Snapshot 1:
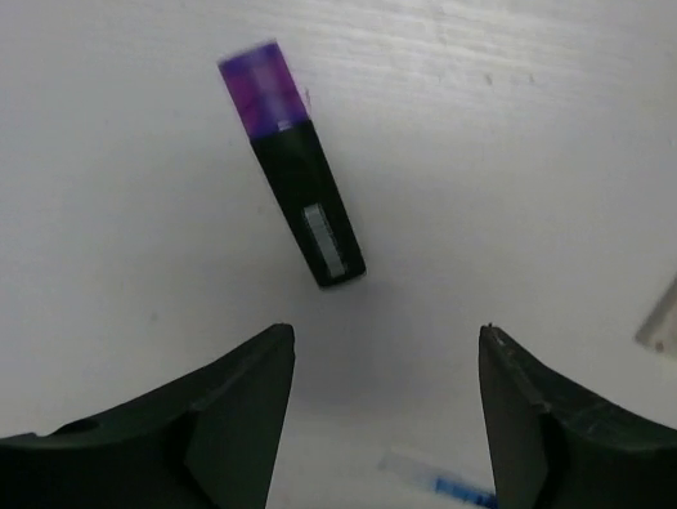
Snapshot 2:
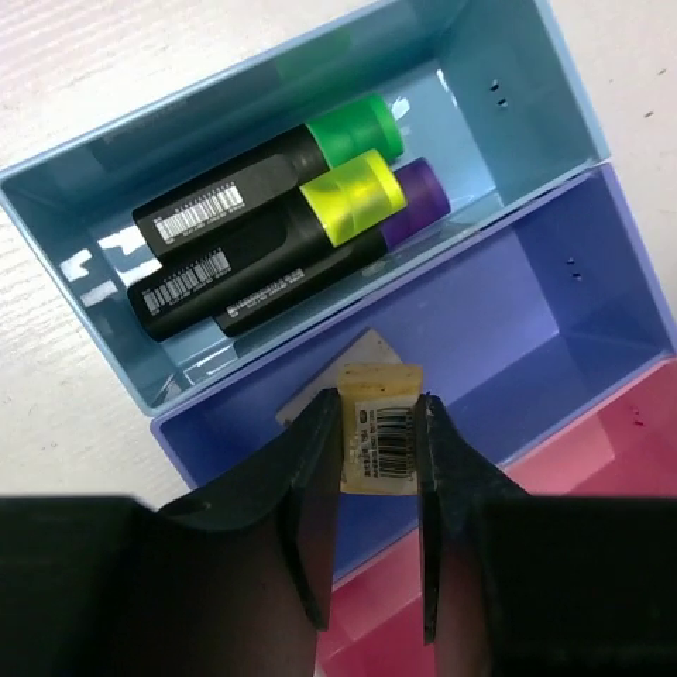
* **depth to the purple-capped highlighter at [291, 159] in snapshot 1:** 20.9 cm.
